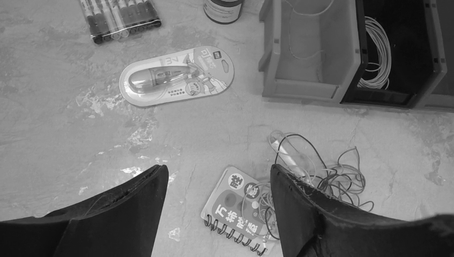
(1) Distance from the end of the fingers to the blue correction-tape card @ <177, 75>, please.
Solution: 21.8 centimetres
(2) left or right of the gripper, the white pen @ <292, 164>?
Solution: right
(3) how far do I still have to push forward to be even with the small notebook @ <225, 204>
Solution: 5.4 centimetres
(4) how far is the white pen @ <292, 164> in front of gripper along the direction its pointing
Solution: 11.1 centimetres
